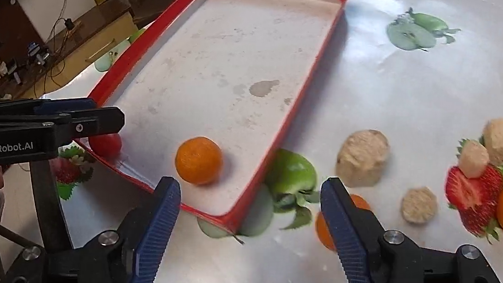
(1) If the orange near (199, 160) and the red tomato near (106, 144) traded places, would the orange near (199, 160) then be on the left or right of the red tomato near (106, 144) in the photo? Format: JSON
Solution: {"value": "left"}
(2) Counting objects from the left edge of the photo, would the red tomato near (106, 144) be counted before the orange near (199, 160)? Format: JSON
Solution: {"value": "yes"}
